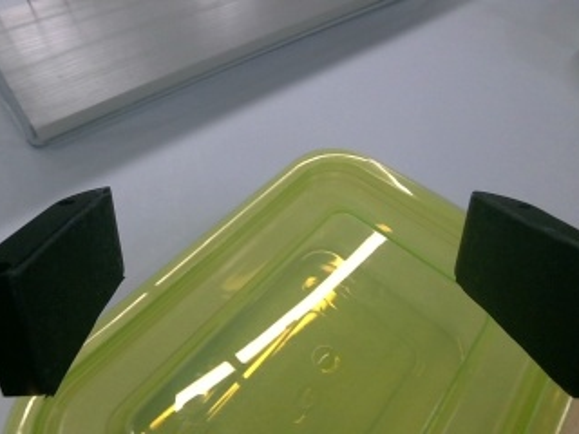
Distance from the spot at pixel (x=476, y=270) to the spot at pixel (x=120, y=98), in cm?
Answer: 21.6cm
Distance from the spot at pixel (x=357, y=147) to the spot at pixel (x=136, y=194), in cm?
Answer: 13.0cm
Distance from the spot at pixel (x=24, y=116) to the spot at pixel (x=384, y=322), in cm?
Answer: 21.1cm
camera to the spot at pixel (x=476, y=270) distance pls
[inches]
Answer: 3.7in
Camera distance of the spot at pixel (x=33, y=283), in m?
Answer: 0.063m
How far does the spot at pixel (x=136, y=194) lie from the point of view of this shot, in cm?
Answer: 20.1cm
